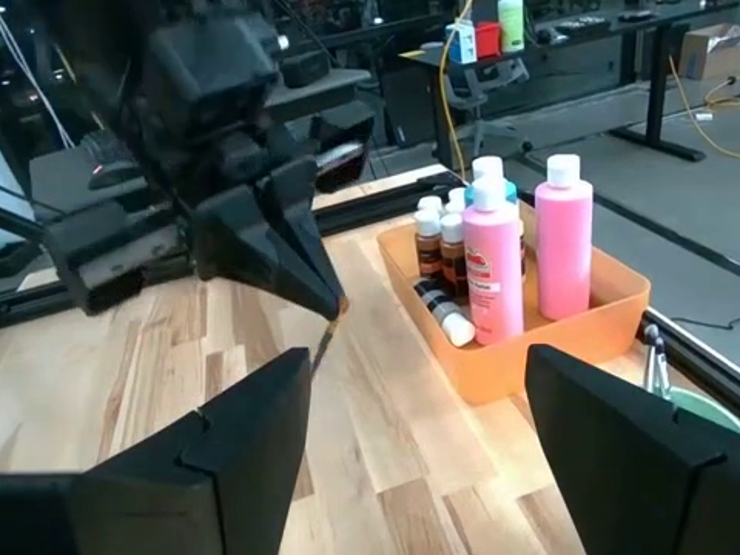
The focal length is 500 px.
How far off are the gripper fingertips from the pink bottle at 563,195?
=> 14.7 inches
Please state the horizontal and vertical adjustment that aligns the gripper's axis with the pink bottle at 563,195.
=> right 5.9 inches / down 1.2 inches
